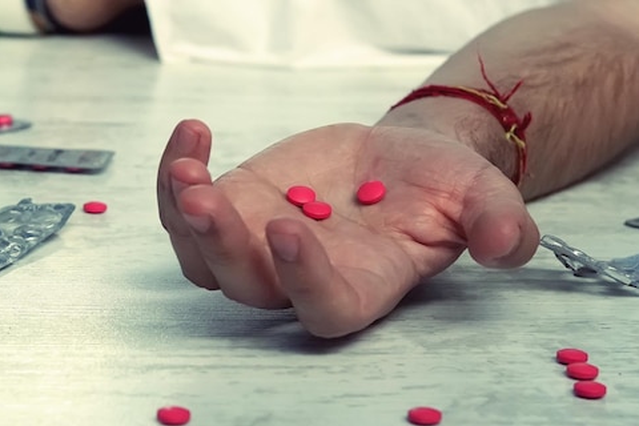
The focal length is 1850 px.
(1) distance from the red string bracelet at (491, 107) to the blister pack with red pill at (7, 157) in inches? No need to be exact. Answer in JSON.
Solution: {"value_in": 9}
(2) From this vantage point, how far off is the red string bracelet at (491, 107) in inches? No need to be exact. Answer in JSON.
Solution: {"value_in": 34}
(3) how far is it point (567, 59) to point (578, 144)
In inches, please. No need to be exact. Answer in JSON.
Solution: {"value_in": 2}
